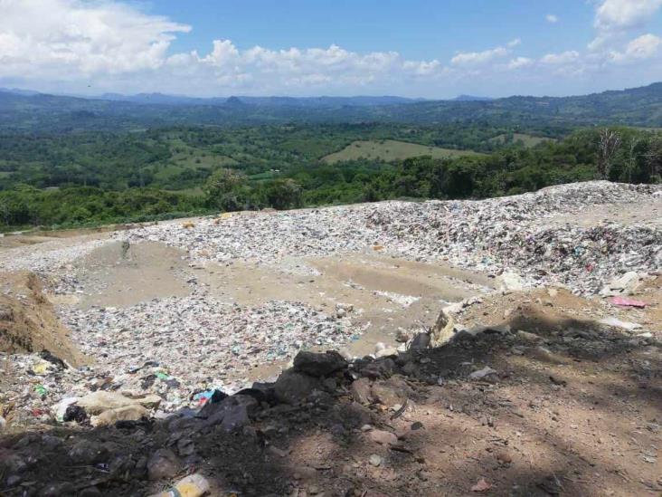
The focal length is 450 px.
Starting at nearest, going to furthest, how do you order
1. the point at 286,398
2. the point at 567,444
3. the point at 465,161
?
the point at 567,444, the point at 286,398, the point at 465,161

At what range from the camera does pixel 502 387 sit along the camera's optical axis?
3.97 metres

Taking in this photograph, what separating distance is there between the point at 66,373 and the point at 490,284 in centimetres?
867

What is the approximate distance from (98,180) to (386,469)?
85.2m

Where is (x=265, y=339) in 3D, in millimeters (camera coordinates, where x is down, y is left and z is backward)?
(1667, 1209, -8367)

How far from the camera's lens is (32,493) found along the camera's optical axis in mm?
2662

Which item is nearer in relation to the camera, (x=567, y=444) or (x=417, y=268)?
(x=567, y=444)

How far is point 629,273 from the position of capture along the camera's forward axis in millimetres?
7895

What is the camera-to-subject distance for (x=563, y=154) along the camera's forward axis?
3122cm

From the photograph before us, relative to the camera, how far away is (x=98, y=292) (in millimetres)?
11445

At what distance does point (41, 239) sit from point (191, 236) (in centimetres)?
933

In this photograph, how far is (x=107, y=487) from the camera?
2758mm

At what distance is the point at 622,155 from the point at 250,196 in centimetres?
2324

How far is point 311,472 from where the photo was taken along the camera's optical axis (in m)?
2.81

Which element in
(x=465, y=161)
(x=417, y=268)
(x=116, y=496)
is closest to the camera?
(x=116, y=496)

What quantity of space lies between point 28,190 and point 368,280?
55.9m

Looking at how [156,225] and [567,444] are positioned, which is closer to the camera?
[567,444]

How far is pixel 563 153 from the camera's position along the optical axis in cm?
3158

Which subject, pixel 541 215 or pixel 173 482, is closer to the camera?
pixel 173 482

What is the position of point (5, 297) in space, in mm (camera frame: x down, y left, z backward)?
(938, 6245, -8719)

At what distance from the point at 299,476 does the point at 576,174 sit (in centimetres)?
2573

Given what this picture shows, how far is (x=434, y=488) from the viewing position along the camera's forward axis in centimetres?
271

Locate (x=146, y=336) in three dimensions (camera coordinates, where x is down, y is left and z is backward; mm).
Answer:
(1691, 3548, -8750)
